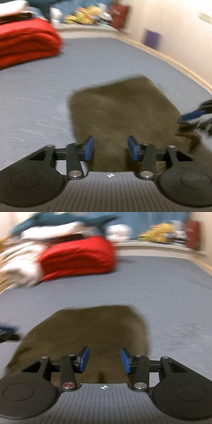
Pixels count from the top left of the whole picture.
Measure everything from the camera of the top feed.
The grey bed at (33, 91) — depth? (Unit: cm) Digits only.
39.5

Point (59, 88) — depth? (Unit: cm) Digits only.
43.3

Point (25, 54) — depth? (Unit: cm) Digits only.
52.8

